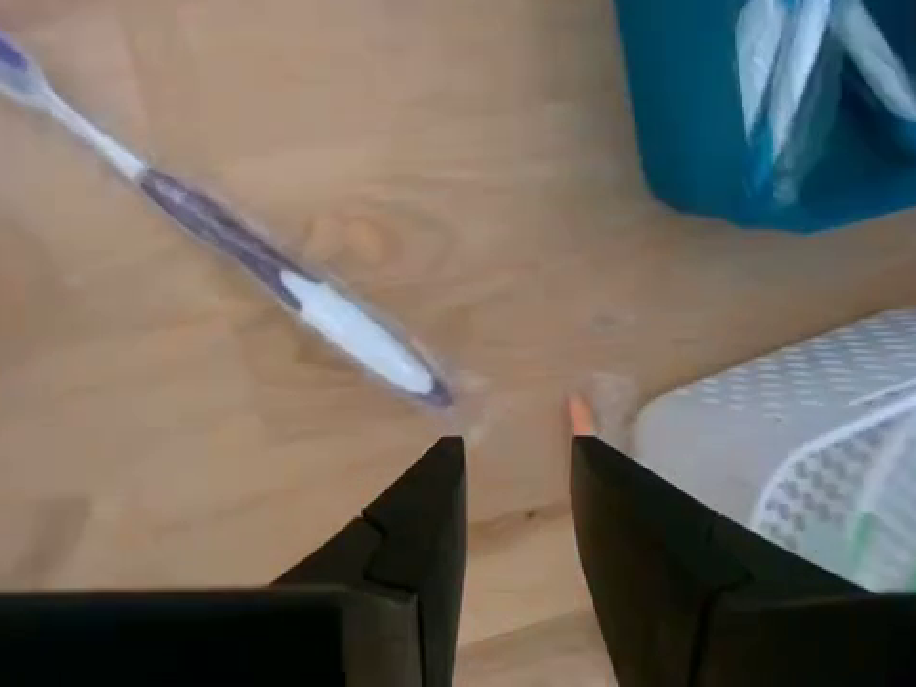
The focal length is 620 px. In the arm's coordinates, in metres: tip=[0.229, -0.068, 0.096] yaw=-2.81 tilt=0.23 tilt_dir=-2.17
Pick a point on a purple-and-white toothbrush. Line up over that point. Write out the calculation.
Purple-and-white toothbrush: at (205, 218)
Where the gripper would land: (432, 345)
Offset right in the image ≈ -0.067 m
Offset up in the image ≈ 0.041 m
Image right, in the arm's axes = (cos(yaw), sin(yaw)) = (cos(-2.81), sin(-2.81)) = (-0.946, -0.326)
Image up, in the arm's axes = (-sin(yaw), cos(yaw)) = (0.326, -0.946)
Move = offset right × image right + offset up × image up = -0.067 × (-0.946, -0.326) + 0.041 × (0.326, -0.946) = (0.077, -0.017) m
Target = tip + move = (0.229, -0.068) + (0.077, -0.017) = (0.306, -0.085) m
Length of the move = √(0.077² + (-0.017)²) = 0.079 m
Lined up before moving (within 0.02 m)? 0.079 ≥ 0.02, so no
